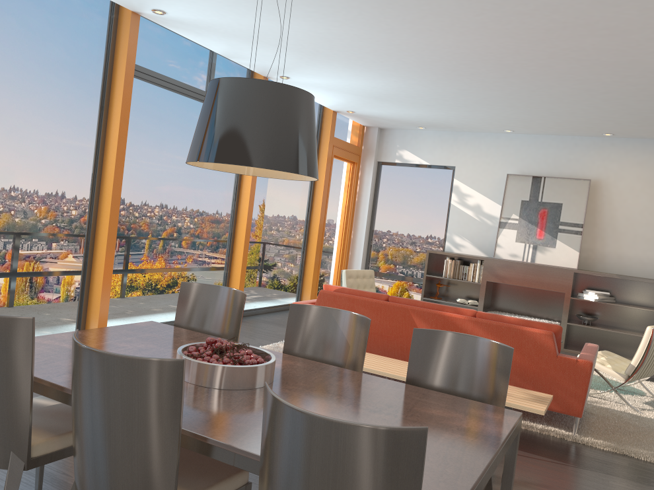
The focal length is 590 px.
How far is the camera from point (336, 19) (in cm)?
499

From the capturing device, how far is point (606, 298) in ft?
26.6

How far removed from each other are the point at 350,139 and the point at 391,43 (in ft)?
15.0

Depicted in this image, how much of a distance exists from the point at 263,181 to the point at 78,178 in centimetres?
303

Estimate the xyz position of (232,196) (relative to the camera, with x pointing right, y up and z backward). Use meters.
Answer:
(-1.21, 0.62, -7.44)

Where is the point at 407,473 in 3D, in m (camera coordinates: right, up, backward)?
(0.20, -0.55, -1.42)

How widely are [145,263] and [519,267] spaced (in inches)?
207

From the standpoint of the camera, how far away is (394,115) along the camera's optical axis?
896cm

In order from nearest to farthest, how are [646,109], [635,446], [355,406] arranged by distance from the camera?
[355,406], [635,446], [646,109]

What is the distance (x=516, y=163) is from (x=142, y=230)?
233 inches

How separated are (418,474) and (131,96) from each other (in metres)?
5.28

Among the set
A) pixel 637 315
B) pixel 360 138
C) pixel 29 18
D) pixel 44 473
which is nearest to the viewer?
pixel 44 473

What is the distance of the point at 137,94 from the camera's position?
5.85 meters

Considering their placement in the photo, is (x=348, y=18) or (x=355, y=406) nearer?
(x=355, y=406)

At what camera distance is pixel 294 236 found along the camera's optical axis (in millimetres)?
8970

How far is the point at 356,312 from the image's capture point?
5167 mm

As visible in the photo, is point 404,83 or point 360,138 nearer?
point 404,83

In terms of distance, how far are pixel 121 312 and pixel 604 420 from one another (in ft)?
15.3

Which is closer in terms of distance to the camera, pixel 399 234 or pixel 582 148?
pixel 582 148

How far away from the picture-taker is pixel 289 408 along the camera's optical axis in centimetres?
146

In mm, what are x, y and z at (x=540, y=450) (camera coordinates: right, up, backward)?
(1504, -1453, -4151)

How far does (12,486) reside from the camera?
6.97 ft

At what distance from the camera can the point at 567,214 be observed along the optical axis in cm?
867
